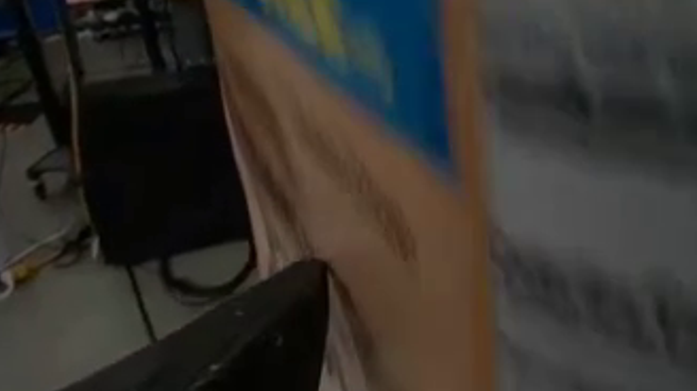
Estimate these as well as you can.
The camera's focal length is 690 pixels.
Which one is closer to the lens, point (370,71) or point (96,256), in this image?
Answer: point (370,71)
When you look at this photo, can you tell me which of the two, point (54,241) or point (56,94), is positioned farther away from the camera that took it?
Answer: The farther one is point (56,94).
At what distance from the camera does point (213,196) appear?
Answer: About 2.3 m from the camera.
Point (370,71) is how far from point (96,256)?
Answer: They're about 2.5 m apart.
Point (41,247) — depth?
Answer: About 2.5 m from the camera.
